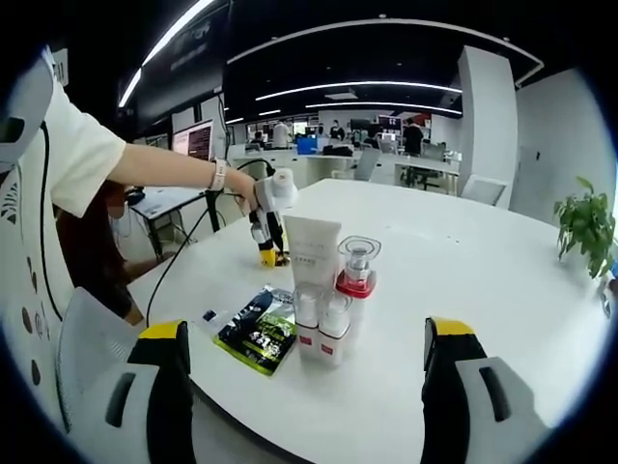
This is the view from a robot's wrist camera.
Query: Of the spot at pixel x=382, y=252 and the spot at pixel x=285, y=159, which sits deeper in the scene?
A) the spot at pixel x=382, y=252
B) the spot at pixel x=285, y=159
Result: B
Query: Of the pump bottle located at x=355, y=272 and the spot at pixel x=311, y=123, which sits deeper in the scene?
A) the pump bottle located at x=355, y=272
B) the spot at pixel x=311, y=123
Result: B
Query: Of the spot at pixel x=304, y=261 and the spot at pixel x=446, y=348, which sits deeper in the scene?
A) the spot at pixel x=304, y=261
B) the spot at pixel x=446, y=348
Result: A
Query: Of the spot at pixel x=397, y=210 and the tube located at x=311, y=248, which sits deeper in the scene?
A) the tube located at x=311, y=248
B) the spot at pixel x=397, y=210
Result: B
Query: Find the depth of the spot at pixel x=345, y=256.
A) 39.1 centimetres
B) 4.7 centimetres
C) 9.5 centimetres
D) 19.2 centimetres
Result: D
